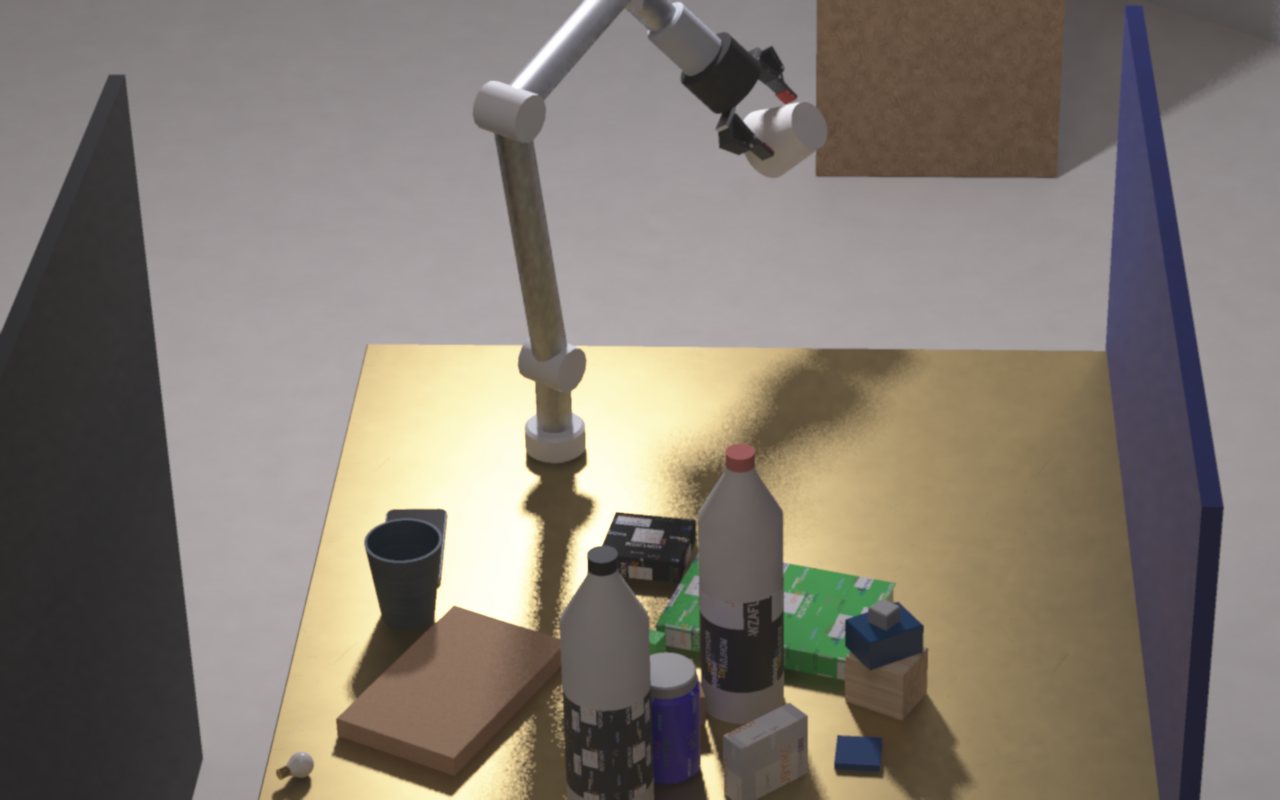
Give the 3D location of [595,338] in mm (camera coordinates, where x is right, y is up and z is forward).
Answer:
(-72, 100, 5544)

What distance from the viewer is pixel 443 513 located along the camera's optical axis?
390.4 centimetres

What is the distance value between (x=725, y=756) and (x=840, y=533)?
0.494m

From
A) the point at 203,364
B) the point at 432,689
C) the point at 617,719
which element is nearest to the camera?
the point at 617,719

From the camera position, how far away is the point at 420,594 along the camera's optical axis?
145.63 inches

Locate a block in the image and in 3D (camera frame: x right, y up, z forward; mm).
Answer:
[883, 642], at (253, -251, 3531)

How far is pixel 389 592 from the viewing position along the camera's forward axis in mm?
3696

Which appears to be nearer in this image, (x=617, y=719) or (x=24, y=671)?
(x=617, y=719)

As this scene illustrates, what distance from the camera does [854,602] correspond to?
3705 millimetres

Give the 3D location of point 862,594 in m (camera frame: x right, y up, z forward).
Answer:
(0.243, -0.212, 3.717)

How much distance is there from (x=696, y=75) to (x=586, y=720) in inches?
42.31

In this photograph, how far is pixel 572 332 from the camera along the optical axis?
18.249 feet

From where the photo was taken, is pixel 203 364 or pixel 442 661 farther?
pixel 203 364

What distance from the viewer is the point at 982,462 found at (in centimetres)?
398.4

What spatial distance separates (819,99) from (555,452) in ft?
6.737

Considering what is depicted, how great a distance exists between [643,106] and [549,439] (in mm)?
2338

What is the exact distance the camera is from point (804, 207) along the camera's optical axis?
590.5 cm

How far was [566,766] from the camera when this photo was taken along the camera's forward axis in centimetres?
341.5
